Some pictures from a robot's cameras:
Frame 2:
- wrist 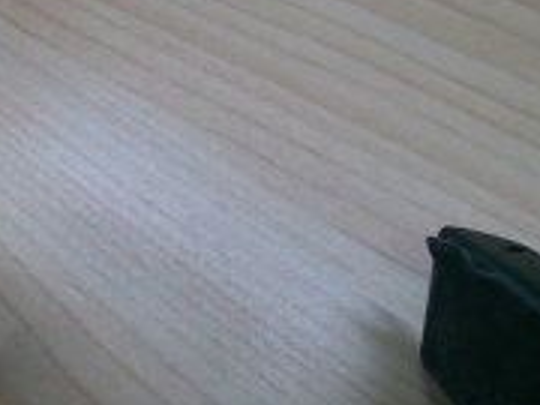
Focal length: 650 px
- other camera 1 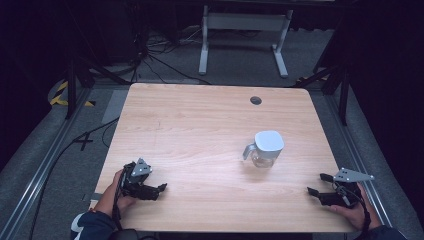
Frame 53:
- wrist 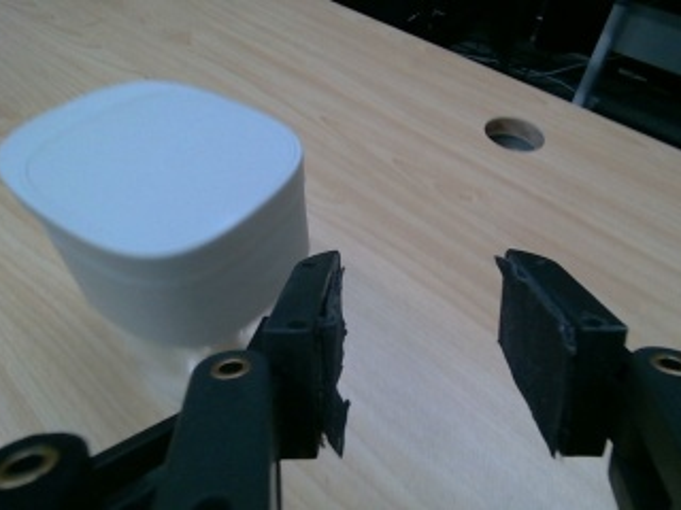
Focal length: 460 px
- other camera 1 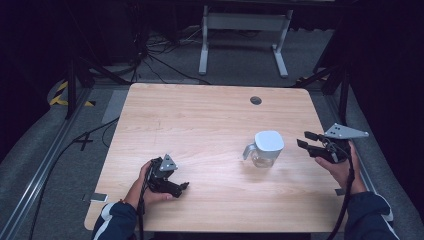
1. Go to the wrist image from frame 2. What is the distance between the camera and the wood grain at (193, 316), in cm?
Approx. 10.6 cm
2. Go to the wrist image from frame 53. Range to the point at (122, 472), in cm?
Approx. 6.4 cm
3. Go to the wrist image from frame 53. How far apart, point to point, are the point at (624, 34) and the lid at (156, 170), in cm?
Approx. 172.4 cm
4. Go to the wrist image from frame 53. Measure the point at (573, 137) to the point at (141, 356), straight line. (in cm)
Approx. 35.5 cm
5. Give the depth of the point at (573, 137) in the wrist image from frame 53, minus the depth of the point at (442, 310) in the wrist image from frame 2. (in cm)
28.1 cm
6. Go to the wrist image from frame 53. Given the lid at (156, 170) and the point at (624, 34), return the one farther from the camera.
The point at (624, 34)
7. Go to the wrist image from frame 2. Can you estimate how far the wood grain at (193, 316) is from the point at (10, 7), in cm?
Approx. 8.3 cm
